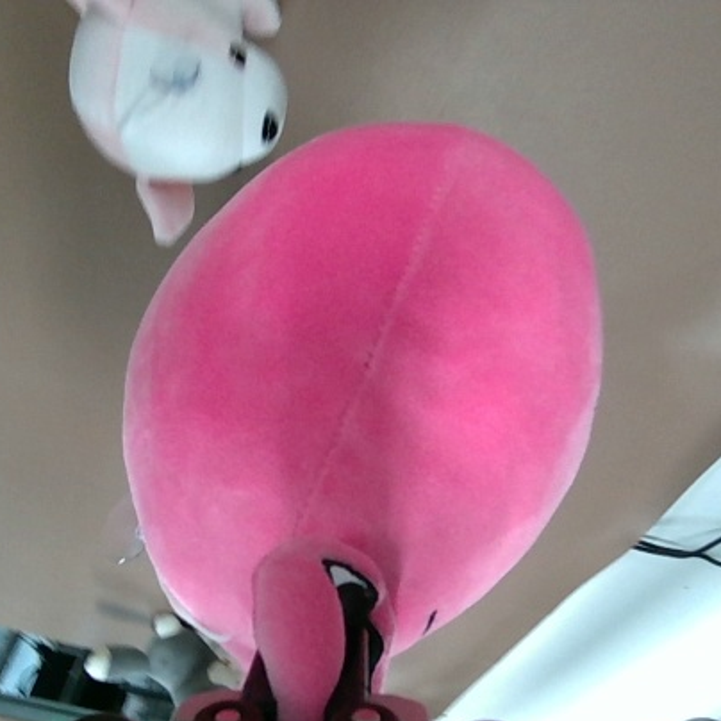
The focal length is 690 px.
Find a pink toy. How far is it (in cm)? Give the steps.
Location: (364, 361)
Endpoints: (142, 329), (500, 577)
Size in the image = √((500 - 142)² + (577 - 329)²) = 436 px
Real size ≈ 11.5 cm
Distance from the camera = focal length · real size / size in the image = 690 · 11.5 / 436 = 18.2 cm
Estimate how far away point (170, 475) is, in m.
0.169
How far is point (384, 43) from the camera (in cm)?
45.7
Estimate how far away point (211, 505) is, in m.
0.164
